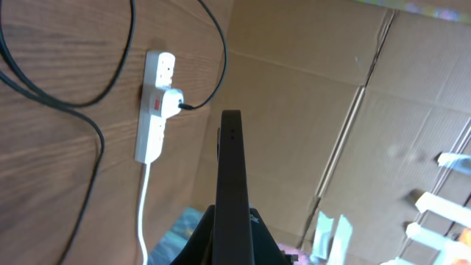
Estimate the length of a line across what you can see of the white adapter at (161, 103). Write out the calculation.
Physical span ≈ 20.5 cm
Endpoints: (155, 159), (167, 52)
Span in pixels = sqrt((167 - 155)^2 + (159 - 52)^2) = 108 px
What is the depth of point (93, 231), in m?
0.39
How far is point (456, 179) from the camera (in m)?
0.68
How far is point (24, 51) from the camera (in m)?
0.22
